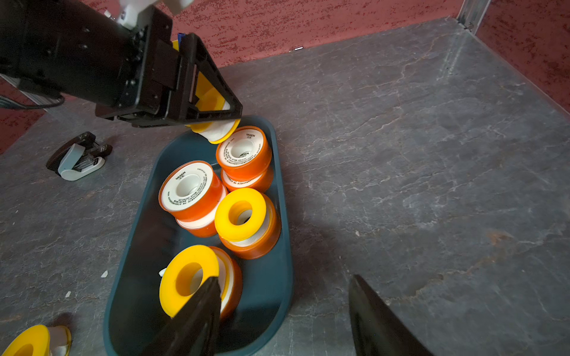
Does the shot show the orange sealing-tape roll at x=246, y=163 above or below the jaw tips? In the shot, the orange sealing-tape roll at x=246, y=163 is above the jaw tips.
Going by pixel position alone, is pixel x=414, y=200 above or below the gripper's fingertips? In the image, pixel x=414, y=200 is above the gripper's fingertips.
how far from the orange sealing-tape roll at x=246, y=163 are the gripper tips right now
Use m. Close to 0.166 m.
